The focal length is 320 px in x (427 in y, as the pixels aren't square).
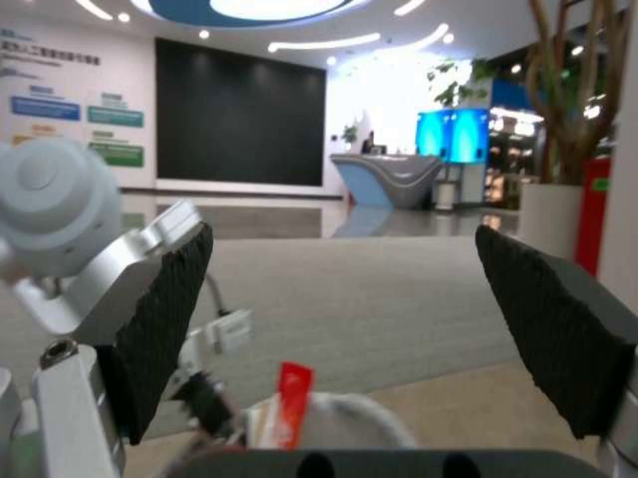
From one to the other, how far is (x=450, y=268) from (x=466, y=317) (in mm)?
941

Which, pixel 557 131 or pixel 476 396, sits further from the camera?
pixel 557 131

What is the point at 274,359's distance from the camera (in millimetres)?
1147

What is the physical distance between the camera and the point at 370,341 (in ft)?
4.144

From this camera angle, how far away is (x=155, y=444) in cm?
71.7

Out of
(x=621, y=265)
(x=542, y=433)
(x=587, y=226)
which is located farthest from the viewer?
(x=587, y=226)

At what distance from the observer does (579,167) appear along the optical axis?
67.37 inches

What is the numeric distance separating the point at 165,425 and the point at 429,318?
3.775 feet

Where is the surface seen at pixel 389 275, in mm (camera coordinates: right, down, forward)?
(453, 183, 2172)

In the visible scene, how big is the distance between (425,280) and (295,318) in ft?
3.265

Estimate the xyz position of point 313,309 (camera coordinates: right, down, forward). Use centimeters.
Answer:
(-4.1, 25.5, 157.3)

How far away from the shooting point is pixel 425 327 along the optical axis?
1.403 metres

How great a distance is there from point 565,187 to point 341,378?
1394mm

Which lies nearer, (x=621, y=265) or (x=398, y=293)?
(x=621, y=265)

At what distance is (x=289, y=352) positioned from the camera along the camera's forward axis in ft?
3.901

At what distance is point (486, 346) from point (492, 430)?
0.488m

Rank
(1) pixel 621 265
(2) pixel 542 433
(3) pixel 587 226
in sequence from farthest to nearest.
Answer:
(3) pixel 587 226 → (1) pixel 621 265 → (2) pixel 542 433

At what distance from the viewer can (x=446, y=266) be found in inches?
98.85

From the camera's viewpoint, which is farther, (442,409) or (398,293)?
(398,293)

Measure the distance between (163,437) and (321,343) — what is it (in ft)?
2.092

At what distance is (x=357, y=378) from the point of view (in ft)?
3.387

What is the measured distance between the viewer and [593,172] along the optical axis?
1493 millimetres

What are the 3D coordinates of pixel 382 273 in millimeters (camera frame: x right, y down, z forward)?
(410, 178, 2199)
